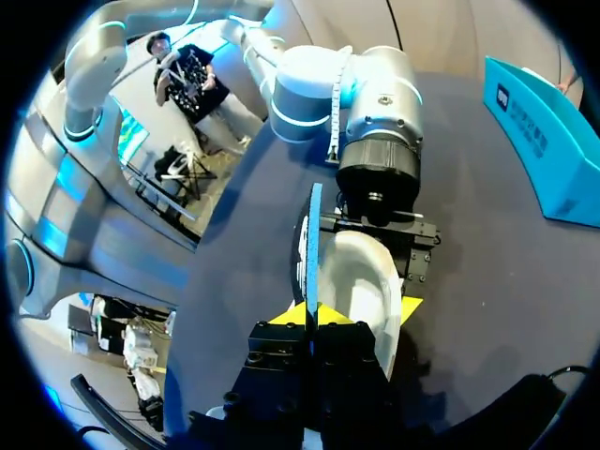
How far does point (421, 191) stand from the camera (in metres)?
0.248

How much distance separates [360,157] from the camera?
0.129 m

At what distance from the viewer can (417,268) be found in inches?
6.54

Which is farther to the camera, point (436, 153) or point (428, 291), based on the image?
point (436, 153)

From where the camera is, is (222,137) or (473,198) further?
(222,137)

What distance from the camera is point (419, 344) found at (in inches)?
6.47

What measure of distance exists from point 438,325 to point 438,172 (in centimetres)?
22.0

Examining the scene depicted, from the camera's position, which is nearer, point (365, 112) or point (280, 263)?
point (365, 112)

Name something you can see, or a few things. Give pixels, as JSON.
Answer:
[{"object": "insole", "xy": [309, 235]}]

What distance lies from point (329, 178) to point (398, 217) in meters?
0.173

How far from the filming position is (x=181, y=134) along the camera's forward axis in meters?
2.094

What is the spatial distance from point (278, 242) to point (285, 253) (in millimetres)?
23

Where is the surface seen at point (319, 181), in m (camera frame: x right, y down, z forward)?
(0.011, -0.083, 0.324)

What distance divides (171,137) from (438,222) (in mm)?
3023

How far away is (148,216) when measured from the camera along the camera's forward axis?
0.511m

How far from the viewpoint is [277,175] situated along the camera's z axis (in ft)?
1.215

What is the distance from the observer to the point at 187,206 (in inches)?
80.42

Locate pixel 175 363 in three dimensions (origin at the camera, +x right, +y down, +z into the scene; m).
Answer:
(-0.267, 0.259, 0.248)
